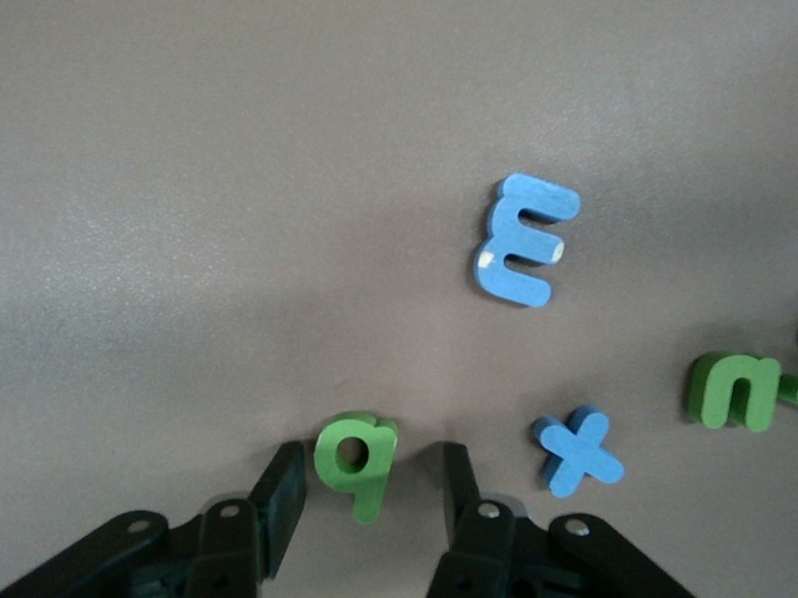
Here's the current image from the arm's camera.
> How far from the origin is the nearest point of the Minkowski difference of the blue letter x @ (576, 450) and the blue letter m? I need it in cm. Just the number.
3.5
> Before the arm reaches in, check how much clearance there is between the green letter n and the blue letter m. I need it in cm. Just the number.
5.5
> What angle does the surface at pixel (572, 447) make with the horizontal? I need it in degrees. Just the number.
1
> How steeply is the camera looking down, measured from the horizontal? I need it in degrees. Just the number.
84
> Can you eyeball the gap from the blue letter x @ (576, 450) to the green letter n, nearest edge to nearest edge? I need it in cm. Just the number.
2.7
